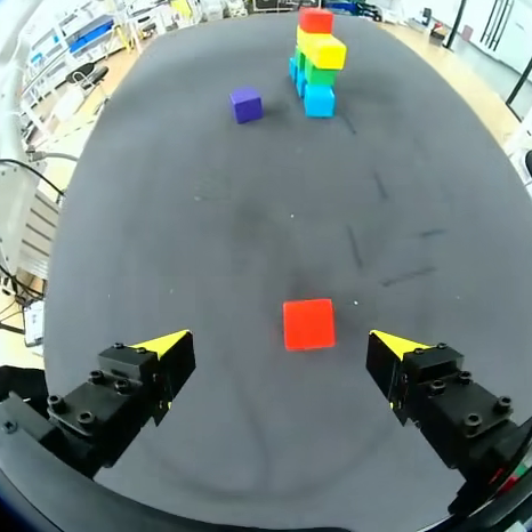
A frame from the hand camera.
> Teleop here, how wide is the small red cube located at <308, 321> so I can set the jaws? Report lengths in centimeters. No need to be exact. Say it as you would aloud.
Three centimetres
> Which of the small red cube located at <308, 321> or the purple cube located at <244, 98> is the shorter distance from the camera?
The small red cube
